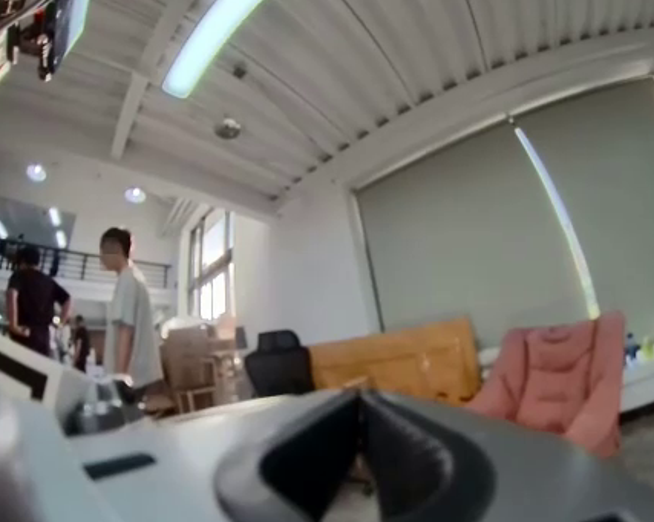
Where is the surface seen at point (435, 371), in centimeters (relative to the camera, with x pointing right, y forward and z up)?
(74.2, 137.3, -76.3)

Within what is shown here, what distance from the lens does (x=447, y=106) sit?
1.643 m

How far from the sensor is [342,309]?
2.104 metres

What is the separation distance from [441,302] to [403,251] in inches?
22.42

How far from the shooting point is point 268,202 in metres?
3.009

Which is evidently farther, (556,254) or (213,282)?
(213,282)

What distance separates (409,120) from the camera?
1875mm

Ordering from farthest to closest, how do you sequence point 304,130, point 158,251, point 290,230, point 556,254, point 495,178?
1. point 158,251
2. point 290,230
3. point 304,130
4. point 495,178
5. point 556,254

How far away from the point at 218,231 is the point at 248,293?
2.286 metres

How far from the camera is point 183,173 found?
2.184 metres

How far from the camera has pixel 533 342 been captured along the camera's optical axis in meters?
0.814

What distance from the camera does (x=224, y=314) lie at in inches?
164.07

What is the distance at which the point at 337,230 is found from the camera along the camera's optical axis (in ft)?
7.627

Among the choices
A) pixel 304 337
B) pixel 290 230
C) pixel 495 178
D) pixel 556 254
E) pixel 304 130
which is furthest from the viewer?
pixel 290 230

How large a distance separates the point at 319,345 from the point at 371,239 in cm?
114.4

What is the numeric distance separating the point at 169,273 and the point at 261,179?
505.9 cm

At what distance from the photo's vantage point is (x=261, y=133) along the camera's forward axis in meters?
2.046

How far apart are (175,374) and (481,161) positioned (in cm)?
361.1

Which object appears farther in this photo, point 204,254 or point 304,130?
point 204,254

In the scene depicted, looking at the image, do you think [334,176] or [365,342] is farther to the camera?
[334,176]

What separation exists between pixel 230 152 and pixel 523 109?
2.753 meters

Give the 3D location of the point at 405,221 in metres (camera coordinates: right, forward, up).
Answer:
(0.712, 2.033, 0.376)

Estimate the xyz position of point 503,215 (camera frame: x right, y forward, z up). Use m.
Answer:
(1.333, 1.457, 0.379)
